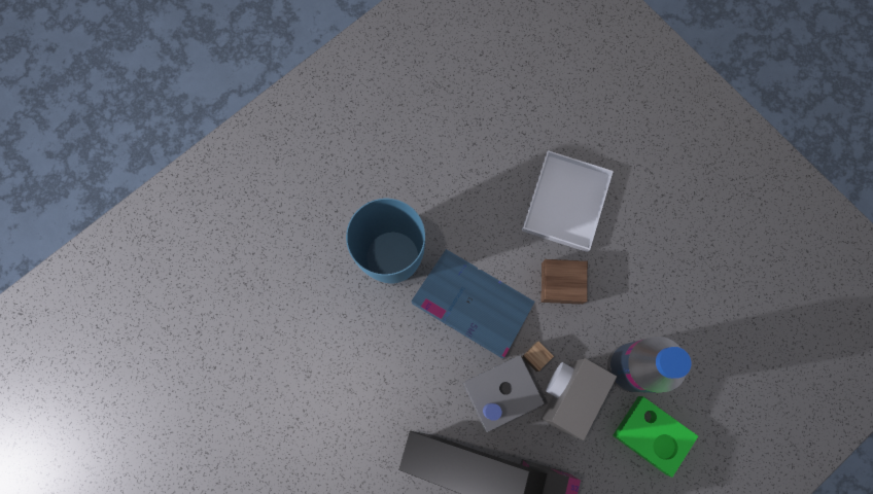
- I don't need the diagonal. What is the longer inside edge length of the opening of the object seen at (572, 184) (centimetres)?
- 10.1 cm
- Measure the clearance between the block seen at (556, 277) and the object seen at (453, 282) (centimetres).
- 0.7 cm
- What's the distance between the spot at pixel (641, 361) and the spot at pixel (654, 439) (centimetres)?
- 13.3 cm
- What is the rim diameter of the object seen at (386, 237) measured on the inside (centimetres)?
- 8.0 cm
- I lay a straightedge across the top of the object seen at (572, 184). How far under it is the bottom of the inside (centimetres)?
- 1.2 cm
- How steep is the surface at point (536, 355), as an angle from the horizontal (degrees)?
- 0°
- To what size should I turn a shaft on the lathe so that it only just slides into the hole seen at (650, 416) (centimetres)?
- 1.4 cm
